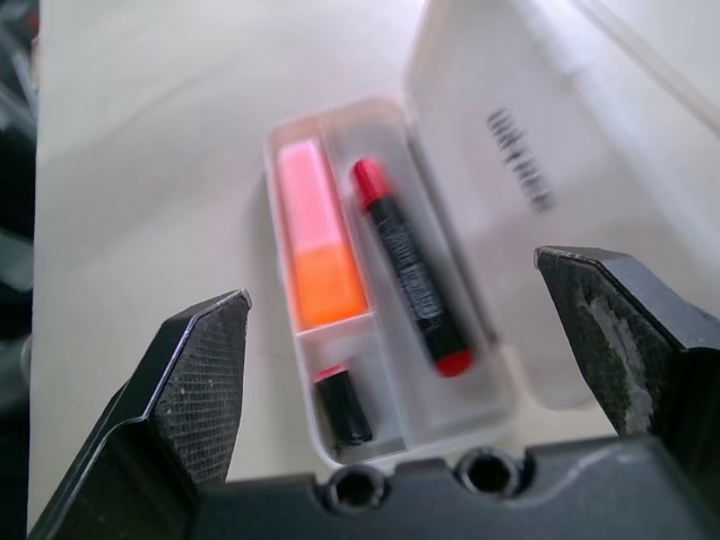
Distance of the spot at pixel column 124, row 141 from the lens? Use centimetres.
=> around 28.8 cm
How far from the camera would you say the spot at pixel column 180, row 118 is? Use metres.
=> around 0.293 m
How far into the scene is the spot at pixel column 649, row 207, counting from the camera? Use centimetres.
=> around 12.5 cm
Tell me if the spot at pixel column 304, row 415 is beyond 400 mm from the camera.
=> no
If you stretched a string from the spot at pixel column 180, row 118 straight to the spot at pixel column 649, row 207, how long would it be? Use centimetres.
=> around 27.5 cm
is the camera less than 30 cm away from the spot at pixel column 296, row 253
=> yes
